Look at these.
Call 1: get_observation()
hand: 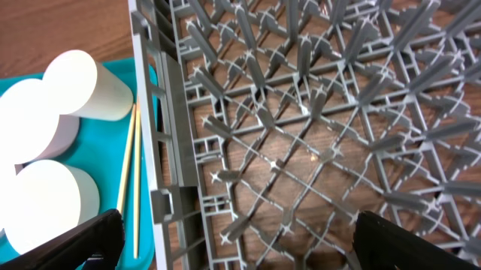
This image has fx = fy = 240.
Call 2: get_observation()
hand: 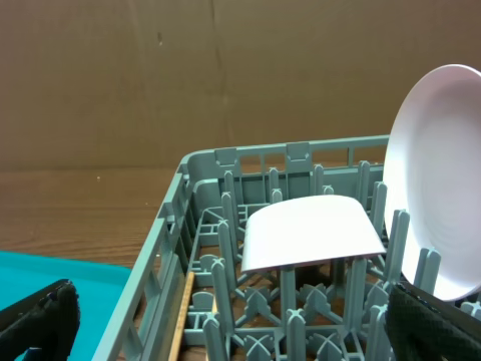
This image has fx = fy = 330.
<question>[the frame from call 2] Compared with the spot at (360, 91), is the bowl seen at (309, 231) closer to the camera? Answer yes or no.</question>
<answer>yes</answer>
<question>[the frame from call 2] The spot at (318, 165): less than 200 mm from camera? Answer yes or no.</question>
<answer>no</answer>
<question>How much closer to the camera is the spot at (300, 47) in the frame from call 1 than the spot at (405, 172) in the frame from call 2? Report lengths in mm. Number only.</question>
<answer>114</answer>
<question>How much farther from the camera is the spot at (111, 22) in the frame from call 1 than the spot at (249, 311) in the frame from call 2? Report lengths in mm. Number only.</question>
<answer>100</answer>
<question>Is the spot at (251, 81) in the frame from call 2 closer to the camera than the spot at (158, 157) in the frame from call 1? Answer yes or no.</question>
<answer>no</answer>
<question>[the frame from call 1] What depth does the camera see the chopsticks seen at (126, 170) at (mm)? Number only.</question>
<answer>327</answer>
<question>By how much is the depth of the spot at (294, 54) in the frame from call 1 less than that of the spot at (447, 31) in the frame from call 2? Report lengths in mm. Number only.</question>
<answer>185</answer>
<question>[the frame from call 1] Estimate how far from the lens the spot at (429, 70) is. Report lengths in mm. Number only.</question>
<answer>216</answer>
